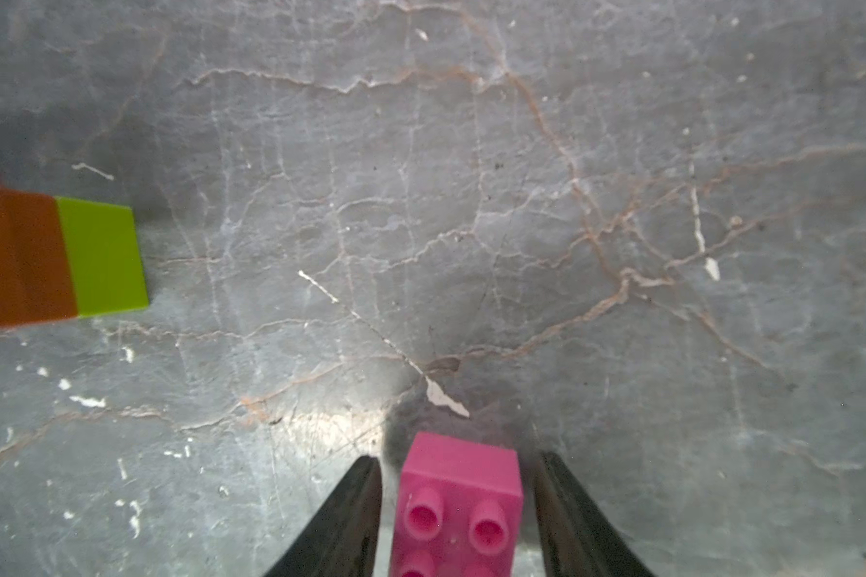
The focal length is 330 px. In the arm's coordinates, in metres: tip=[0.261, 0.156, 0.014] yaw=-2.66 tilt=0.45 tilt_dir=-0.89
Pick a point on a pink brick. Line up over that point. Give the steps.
Pink brick: at (459, 498)
Going straight down, the gripper lands at: (459, 470)
Gap right in the picture ≈ 0.001 m
Gap up in the picture ≈ 0.000 m
Picture right, in the arm's axes = (cos(yaw), sin(yaw)) = (cos(-2.66), sin(-2.66)) = (-0.886, -0.463)
Picture up, in the arm's axes = (-sin(yaw), cos(yaw)) = (0.463, -0.886)
Move = gap right · picture right + gap up · picture up = 0.001 · (-0.886, -0.463) + 0.000 · (0.463, -0.886) = (-0.001, 0.000) m
Goal = tip + move = (0.261, 0.156) + (-0.001, 0.000) = (0.260, 0.156) m
Length of the move = √((-0.001)² + 0.000²) = 0.001 m
Lined up before moving (within 0.02 m)? 0.001 < 0.02, so yes
